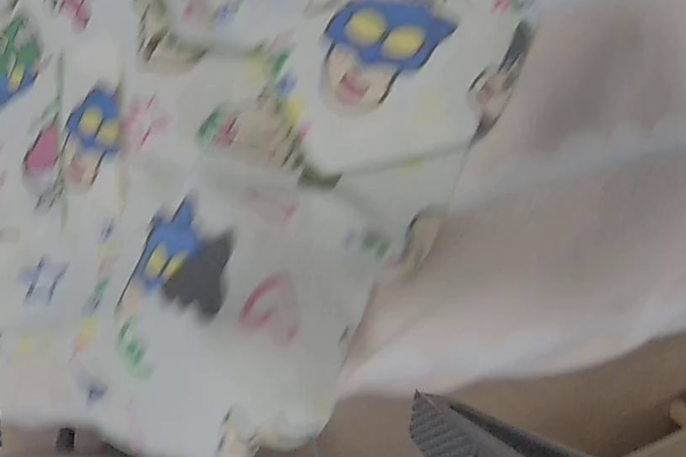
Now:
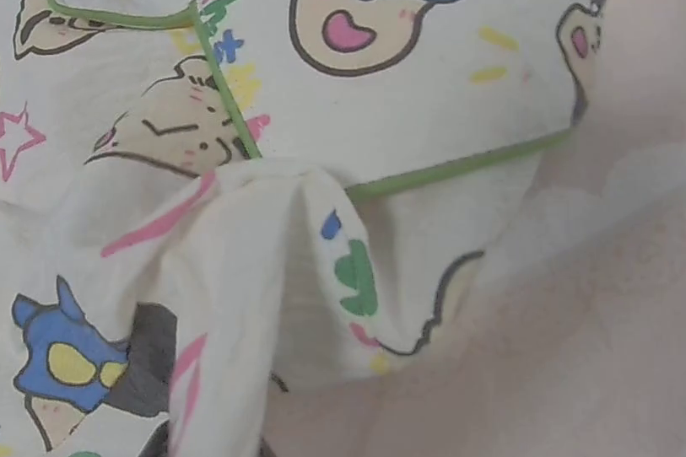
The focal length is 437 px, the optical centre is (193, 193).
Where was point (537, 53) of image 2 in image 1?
[453, 103]
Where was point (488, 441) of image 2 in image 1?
[404, 303]
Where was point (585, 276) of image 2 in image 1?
[466, 226]
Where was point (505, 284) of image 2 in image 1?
[420, 224]
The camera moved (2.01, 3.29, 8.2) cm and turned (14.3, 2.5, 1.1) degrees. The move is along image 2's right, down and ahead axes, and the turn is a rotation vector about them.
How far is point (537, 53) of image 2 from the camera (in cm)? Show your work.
Same point in image 1: (453, 103)
Lens distortion: too large to triangulate
Depth by eye: about 7.5 cm
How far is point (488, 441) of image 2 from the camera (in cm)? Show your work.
Same point in image 1: (404, 303)
Lens distortion: too large to triangulate
Depth by eye: about 7.1 cm
